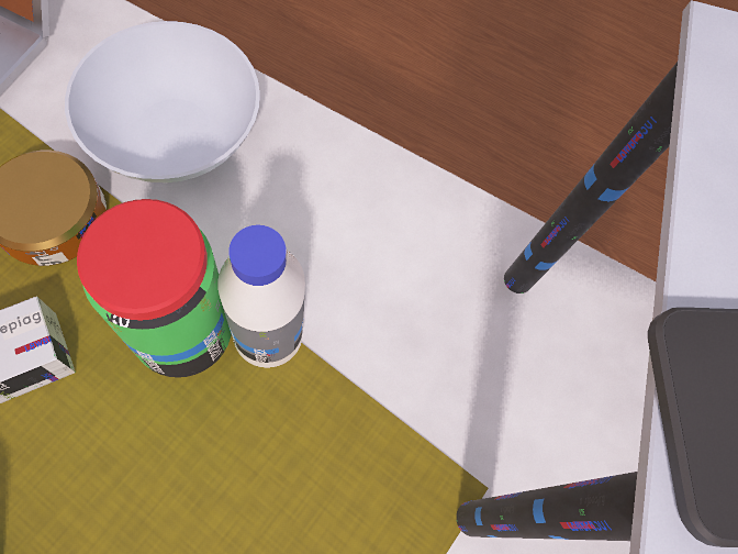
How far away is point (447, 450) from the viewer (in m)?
0.453

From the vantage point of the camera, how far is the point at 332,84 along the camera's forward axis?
1.449m

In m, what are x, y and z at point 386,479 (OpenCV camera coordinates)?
(0.011, 0.140, 0.439)

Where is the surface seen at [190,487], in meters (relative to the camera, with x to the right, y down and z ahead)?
(-0.121, 0.143, 0.422)

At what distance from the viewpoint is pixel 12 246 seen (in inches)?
17.22

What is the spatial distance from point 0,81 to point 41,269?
175 millimetres

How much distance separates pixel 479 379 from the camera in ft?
1.560

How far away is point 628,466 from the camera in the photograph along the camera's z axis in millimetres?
464

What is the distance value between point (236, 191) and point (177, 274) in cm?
19.5

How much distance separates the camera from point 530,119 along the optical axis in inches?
57.89

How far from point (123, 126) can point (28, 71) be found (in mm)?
107

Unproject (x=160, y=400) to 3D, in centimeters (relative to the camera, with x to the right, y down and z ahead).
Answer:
(-14.8, 8.8, 44.1)

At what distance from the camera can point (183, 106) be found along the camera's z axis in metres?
0.532

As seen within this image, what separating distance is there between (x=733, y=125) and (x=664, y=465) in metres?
0.138

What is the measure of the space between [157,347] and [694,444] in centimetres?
28.4

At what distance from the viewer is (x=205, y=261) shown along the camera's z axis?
0.343 m

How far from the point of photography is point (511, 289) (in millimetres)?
502
